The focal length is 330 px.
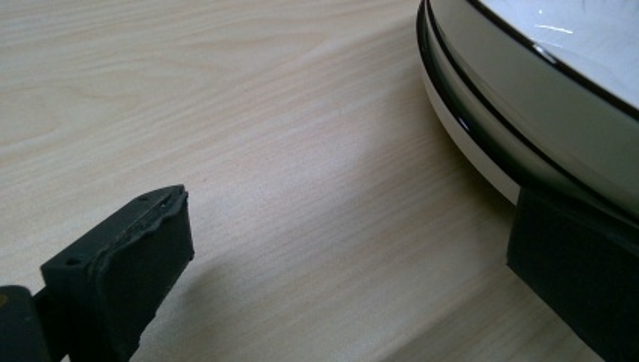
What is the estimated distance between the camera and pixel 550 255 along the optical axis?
0.241ft

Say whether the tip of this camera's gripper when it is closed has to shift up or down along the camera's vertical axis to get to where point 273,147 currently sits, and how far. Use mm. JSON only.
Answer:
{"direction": "up", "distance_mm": 21}

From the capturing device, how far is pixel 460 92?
0.328 feet

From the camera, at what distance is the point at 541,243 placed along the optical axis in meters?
0.076

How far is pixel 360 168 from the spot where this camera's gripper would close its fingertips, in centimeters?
2.2

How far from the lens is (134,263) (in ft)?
0.211

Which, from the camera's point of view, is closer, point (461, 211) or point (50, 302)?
point (50, 302)

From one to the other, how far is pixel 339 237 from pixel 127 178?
0.081m

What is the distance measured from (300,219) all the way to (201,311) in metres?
0.043

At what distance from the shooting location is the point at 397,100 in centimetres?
15.2

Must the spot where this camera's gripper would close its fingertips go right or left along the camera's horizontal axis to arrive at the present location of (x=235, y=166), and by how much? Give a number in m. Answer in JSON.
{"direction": "left", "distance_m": 0.042}

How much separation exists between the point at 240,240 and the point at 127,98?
84mm

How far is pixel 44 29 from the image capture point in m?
0.158

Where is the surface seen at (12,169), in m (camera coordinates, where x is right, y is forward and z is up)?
(-0.112, 0.119, 0.004)

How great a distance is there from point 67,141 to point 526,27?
21.3cm

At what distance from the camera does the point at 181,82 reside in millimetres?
147

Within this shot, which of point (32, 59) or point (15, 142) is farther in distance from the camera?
point (32, 59)

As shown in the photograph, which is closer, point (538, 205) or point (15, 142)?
point (538, 205)

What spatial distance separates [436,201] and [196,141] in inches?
3.83

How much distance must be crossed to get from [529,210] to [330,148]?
0.076 m

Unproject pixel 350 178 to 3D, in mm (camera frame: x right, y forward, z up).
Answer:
(12, 128, 1)

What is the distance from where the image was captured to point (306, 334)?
0.323 feet

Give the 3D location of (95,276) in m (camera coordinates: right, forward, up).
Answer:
(-0.038, 0.055, -0.016)

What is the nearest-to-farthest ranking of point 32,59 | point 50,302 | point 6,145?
point 50,302 → point 6,145 → point 32,59

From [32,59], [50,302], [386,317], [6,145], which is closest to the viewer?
[50,302]

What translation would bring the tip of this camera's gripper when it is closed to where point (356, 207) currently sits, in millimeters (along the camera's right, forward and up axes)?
(4, 8, -2)

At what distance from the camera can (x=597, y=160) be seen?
62 mm
